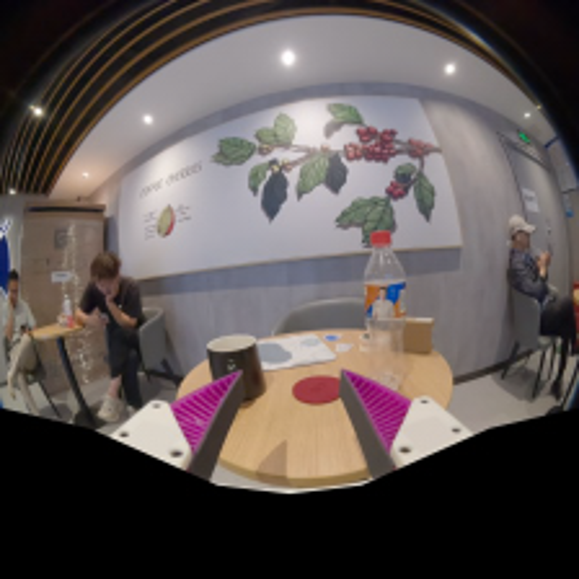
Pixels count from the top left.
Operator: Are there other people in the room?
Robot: Yes, there are.
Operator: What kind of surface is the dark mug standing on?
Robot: A round wooden table
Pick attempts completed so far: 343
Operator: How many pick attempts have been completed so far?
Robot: 343 pick attempts
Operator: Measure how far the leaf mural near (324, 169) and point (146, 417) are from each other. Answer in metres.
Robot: 1.5 meters
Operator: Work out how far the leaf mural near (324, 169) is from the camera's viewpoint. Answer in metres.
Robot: 1.3 meters
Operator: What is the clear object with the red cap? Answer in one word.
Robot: Bottle
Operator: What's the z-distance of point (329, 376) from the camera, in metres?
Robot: 0.4 meters
